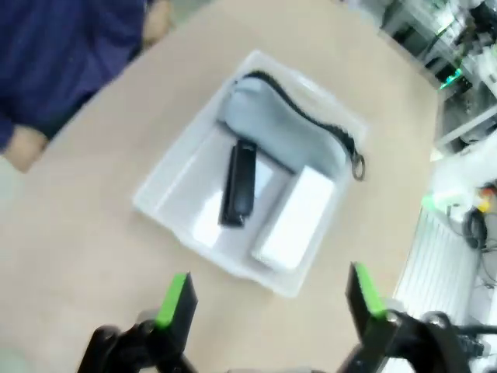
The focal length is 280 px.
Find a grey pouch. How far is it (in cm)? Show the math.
Pixel: (259, 112)
Edges: (232, 89), (341, 171)
Span in the image = sqrt((341 - 232)^2 + (171 - 89)^2) = 136 px
Physical span ≈ 18.6 cm
Distance from the camera = focal length * physical span / span in the image = 280 * 18.6 / 136 = 38.3 cm
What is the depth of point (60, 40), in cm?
28.7
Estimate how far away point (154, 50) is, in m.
0.433
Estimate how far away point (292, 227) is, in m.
0.331
